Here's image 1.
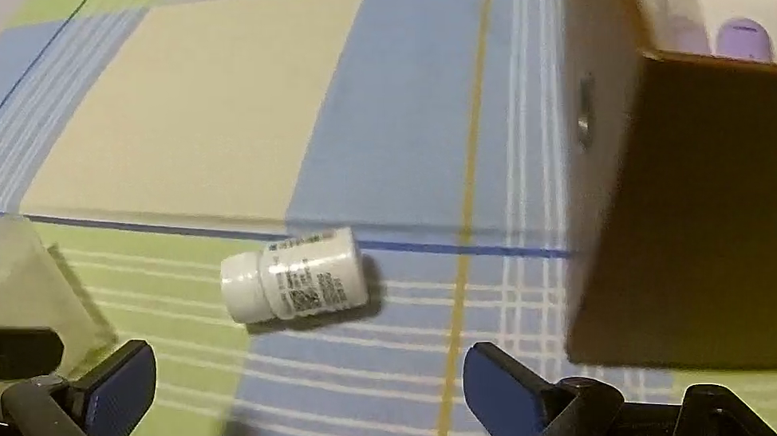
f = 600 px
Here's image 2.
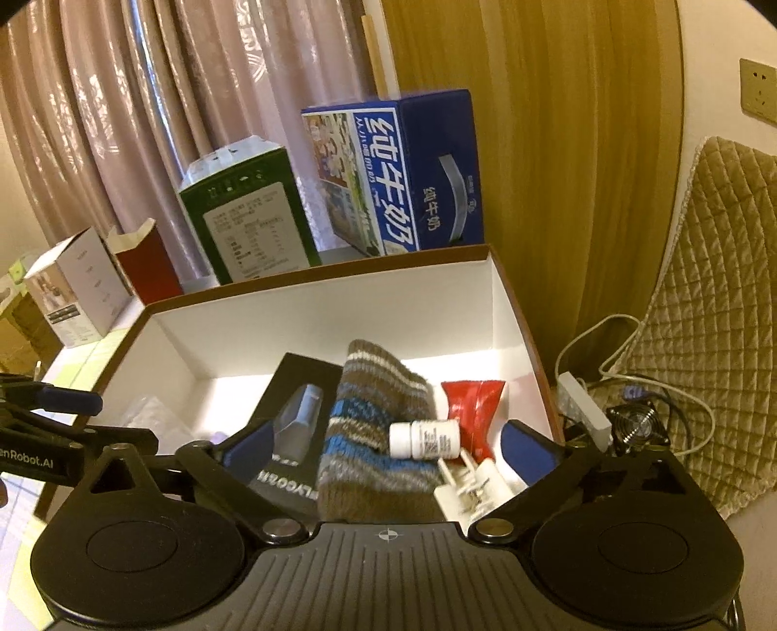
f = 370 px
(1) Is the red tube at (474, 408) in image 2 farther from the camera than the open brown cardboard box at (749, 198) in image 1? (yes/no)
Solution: yes
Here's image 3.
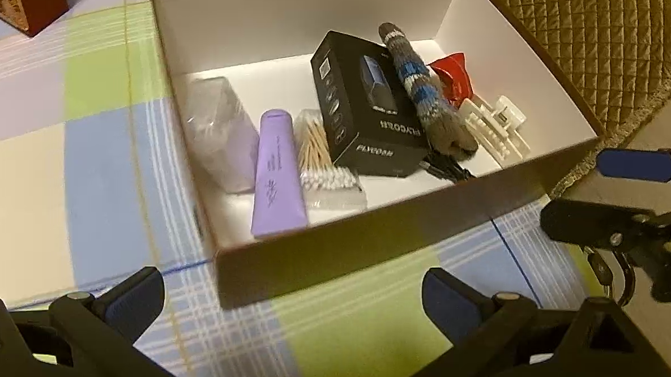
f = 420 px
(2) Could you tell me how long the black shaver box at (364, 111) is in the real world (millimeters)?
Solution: 139 mm
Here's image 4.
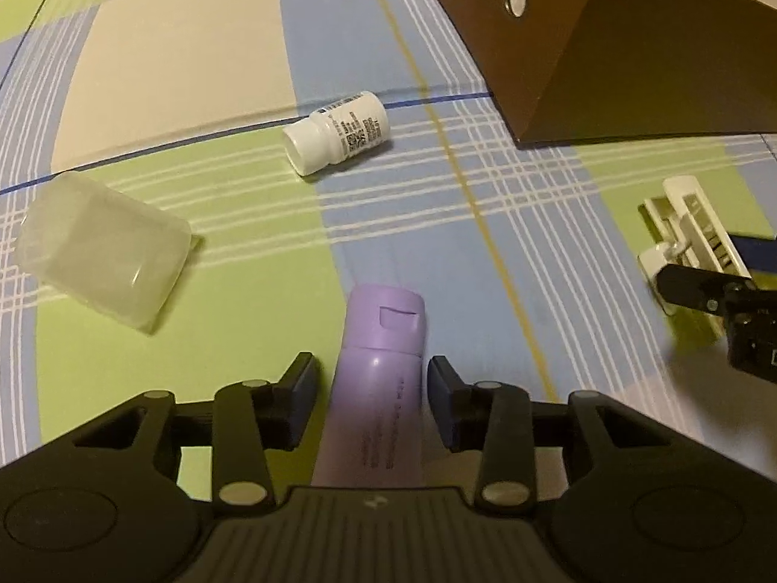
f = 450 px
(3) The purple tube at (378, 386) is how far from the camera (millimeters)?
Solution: 138 mm
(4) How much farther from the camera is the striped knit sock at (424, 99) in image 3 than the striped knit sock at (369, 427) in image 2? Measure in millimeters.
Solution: 114 mm
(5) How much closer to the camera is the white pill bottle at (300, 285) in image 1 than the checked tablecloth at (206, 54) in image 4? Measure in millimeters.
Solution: 46 mm
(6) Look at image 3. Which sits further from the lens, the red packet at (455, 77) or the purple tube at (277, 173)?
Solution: the red packet
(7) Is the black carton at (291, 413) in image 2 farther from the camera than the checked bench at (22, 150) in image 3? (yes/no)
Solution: no
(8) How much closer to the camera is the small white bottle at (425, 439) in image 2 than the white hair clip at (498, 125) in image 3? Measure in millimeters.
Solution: 144 mm
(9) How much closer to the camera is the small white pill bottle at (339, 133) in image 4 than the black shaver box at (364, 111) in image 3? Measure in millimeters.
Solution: 146 mm
